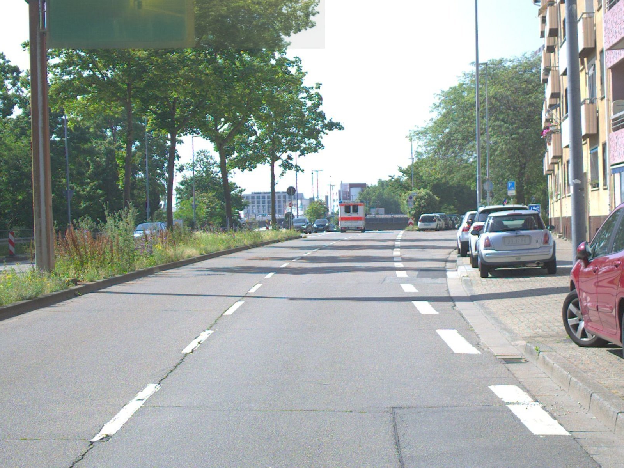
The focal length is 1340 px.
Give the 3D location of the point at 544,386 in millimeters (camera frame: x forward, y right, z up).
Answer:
(12022, 2088, -1362)

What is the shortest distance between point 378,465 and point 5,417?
3438 millimetres

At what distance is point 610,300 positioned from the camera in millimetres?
12148

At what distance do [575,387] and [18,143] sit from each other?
208 feet

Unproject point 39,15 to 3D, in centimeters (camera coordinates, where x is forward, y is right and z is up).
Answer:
(2783, -568, 454)

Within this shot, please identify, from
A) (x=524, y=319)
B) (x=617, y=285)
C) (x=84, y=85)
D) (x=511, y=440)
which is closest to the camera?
(x=511, y=440)

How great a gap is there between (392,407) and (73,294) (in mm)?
14986

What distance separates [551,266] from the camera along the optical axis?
28756 millimetres

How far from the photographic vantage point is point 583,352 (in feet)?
44.6

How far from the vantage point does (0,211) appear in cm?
6957

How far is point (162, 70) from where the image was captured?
4010 centimetres

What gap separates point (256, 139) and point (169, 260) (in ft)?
131

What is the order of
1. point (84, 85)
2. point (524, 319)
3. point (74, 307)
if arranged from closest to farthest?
point (524, 319) → point (74, 307) → point (84, 85)

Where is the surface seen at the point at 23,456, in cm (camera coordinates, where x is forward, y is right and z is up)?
(868, -187, -143)

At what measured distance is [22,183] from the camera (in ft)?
251

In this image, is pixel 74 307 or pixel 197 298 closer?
pixel 74 307

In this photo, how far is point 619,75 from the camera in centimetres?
3944

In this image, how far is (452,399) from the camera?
1110 cm

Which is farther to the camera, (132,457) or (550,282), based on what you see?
(550,282)

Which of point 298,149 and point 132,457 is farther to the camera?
point 298,149

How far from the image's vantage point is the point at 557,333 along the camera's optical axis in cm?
1689

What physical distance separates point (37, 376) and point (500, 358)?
4944 millimetres

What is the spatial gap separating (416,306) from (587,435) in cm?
1316
